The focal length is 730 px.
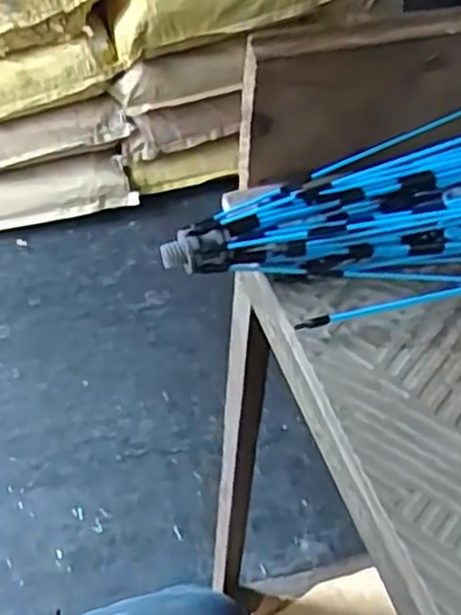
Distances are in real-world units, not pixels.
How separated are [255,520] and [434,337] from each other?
78.2cm

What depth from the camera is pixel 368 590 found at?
2.955 feet

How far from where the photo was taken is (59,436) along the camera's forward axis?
3.945 feet

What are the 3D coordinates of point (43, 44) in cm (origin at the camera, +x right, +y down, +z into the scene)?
(-33.8, -47.5, 128.5)

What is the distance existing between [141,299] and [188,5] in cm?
55.3

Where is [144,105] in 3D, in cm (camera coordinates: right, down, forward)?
(-16.6, -39.0, 139.3)

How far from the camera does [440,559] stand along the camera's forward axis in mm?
318

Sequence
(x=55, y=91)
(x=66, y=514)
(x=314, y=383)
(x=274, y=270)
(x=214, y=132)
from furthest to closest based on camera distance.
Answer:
(x=214, y=132) > (x=55, y=91) > (x=66, y=514) > (x=274, y=270) > (x=314, y=383)

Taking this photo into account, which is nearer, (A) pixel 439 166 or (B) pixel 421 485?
(B) pixel 421 485

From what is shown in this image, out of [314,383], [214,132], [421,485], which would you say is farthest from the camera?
[214,132]

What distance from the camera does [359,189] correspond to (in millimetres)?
411

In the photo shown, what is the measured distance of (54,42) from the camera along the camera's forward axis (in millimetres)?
1289

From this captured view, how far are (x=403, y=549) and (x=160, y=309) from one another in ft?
3.591

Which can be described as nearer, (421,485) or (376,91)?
(421,485)

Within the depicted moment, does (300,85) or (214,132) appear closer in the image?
(300,85)

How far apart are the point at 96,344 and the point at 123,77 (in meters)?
0.500

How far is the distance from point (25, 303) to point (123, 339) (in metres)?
0.214

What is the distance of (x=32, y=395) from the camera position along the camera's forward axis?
125.2 cm

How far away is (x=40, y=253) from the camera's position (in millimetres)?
1457

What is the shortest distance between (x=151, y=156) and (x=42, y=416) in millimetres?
584

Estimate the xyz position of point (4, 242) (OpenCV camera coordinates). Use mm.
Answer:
(-463, -134, 1455)

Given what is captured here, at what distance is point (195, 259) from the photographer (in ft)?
1.297

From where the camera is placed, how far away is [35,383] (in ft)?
4.154
